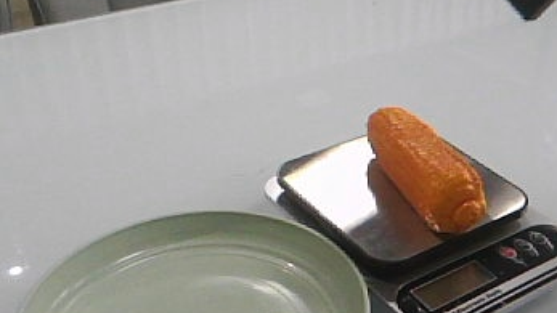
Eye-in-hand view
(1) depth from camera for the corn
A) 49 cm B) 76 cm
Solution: A)
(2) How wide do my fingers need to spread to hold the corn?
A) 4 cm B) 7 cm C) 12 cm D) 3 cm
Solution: A)
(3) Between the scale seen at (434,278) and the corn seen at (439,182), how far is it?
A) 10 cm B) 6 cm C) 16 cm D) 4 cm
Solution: B)
